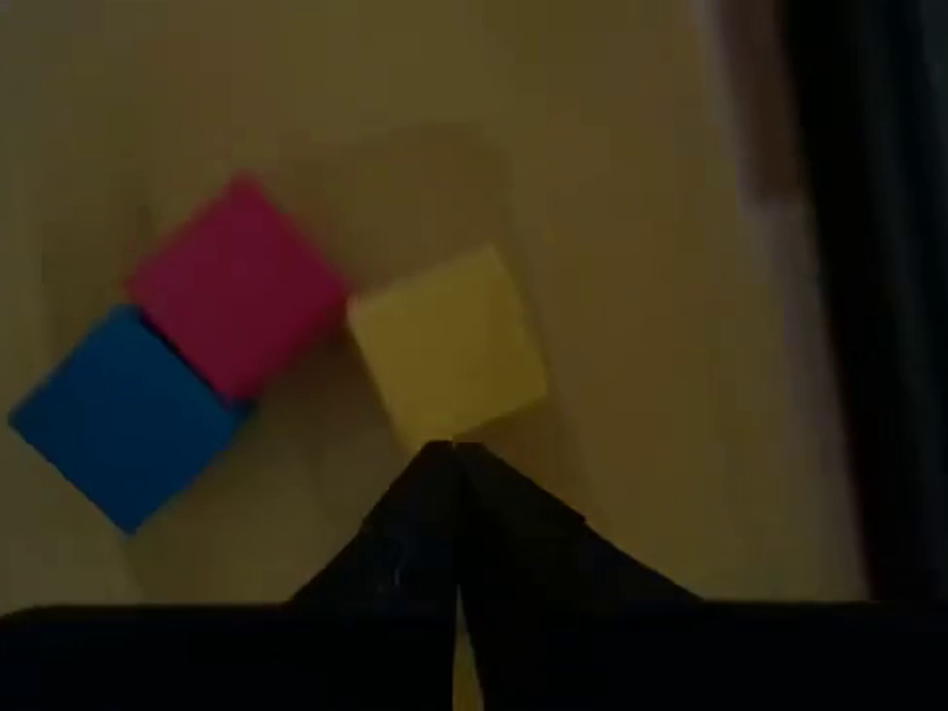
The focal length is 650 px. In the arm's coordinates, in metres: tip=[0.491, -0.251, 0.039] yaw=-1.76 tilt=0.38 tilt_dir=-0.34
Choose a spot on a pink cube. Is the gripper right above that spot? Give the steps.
Pink cube: pixel (237, 283)
Where the gripper would land: (429, 441)
Offset right in the picture ≈ -0.039 m
Offset up in the picture ≈ 0.032 m
Picture right, in the arm's axes = (cos(yaw), sin(yaw)) = (cos(-1.76), sin(-1.76)) = (-0.188, -0.982)
Picture up, in the arm's axes = (-sin(yaw), cos(yaw)) = (0.982, -0.188)
Move = offset right × picture right + offset up × picture up = -0.039 × (-0.188, -0.982) + 0.032 × (0.982, -0.188) = (0.039, 0.032) m
Goal = tip + move = (0.491, -0.251) + (0.039, 0.032) = (0.530, -0.219) m
Length of the move = √(0.039² + 0.032²) = 0.050 m
Lined up (within 0.02 m)? 0.050 ≥ 0.02, so no
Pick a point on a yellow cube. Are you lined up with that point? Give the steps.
Yellow cube: pixel (447, 340)
Where the gripper would land: (429, 441)
Offset right in the picture ≈ -0.001 m
Offset up in the picture ≈ 0.022 m
Picture right, in the arm's axes = (cos(yaw), sin(yaw)) = (cos(-1.76), sin(-1.76)) = (-0.188, -0.982)
Picture up, in the arm's axes = (-sin(yaw), cos(yaw)) = (0.982, -0.188)
Move = offset right × picture right + offset up × picture up = -0.001 × (-0.188, -0.982) + 0.022 × (0.982, -0.188) = (0.022, -0.003) m
Goal = tip + move = (0.491, -0.251) + (0.022, -0.003) = (0.513, -0.254) m
Length of the move = √(0.022² + (-0.003)²) = 0.022 m
Lined up (within 0.02 m)? 0.022 ≥ 0.02, so no
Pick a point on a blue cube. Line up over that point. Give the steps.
Blue cube: pixel (123, 413)
Where the gripper would land: (429, 441)
Offset right in the picture ≈ -0.059 m
Offset up in the picture ≈ 0.008 m
Picture right, in the arm's axes = (cos(yaw), sin(yaw)) = (cos(-1.76), sin(-1.76)) = (-0.188, -0.982)
Picture up, in the arm's axes = (-sin(yaw), cos(yaw)) = (0.982, -0.188)
Move = offset right × picture right + offset up × picture up = -0.059 × (-0.188, -0.982) + 0.008 × (0.982, -0.188) = (0.019, 0.056) m
Goal = tip + move = (0.491, -0.251) + (0.019, 0.056) = (0.510, -0.195) m
Length of the move = √(0.019² + 0.056²) = 0.059 m
Lined up before the move (within 0.02 m)? 0.059 ≥ 0.02, so no
